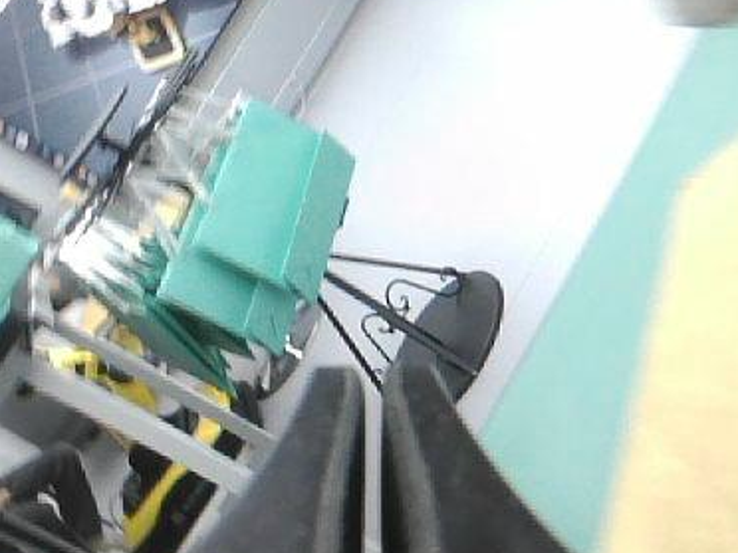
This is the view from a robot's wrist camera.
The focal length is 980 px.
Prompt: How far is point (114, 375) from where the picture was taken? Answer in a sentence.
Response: The camera is 11 ft from point (114, 375).

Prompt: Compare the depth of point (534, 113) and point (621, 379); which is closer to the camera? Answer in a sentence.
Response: It looks like point (621, 379) is nearer.

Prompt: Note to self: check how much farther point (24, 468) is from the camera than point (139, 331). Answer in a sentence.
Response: My estimate is 4 ft.

